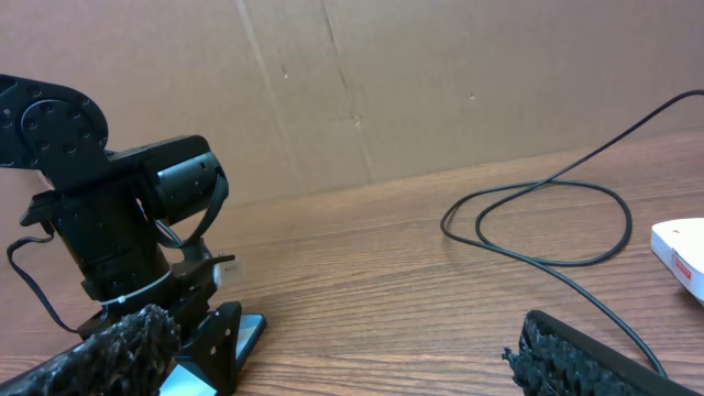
Find the distance between the surface at (114, 131) and the camera. Use centimetres. A rough figure will do. Don't use digits.
seventy-two centimetres
How far does the camera sit from the surface at (428, 184) (centimetres)? A rough figure will do. Don't use digits.
fifty-eight centimetres
How much farther off is the surface at (605, 65) than the surface at (286, 306) (centimetres)? A rough figure will do. Don't use digits.
seven centimetres
